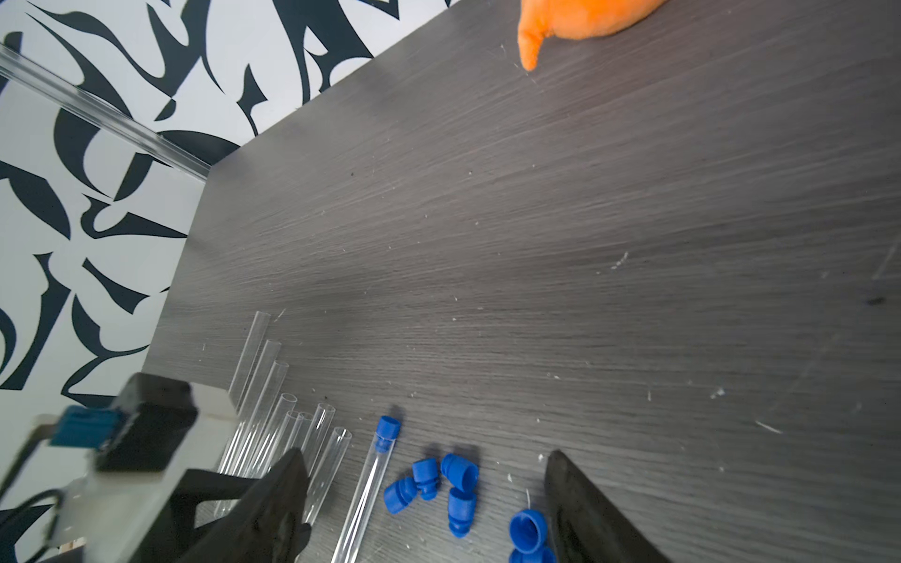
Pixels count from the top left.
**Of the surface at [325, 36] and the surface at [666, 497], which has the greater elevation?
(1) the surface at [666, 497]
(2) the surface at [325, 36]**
2

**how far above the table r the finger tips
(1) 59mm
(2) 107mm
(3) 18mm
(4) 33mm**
2

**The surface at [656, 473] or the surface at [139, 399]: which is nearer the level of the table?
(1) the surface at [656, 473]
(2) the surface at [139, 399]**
1

